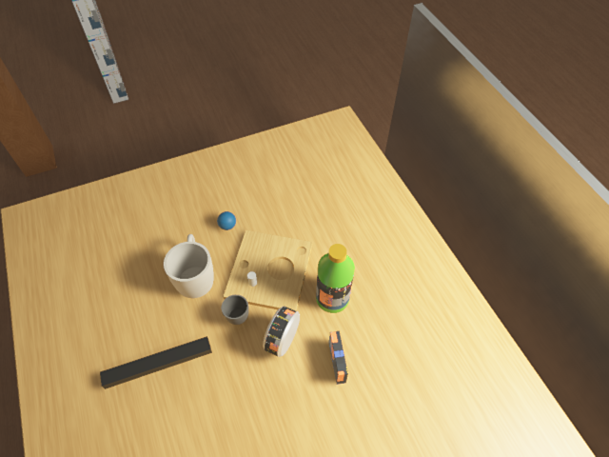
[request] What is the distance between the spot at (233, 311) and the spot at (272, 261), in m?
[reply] 0.13
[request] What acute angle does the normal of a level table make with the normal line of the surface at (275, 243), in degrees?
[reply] 0
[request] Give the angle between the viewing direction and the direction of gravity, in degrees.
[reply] 35
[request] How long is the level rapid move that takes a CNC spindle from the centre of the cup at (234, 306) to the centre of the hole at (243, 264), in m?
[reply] 0.11
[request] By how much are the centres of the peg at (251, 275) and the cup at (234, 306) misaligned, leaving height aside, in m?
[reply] 0.07
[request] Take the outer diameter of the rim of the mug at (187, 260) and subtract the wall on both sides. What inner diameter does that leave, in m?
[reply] 0.08
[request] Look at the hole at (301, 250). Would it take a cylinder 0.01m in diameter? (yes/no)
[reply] yes
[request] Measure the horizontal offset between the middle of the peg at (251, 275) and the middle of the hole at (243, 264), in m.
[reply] 0.05
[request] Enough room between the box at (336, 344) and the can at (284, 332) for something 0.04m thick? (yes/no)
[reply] yes
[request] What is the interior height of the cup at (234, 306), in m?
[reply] 0.04
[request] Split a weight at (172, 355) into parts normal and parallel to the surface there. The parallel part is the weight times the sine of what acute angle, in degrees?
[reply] 1
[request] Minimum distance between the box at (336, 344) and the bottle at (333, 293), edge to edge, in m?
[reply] 0.06
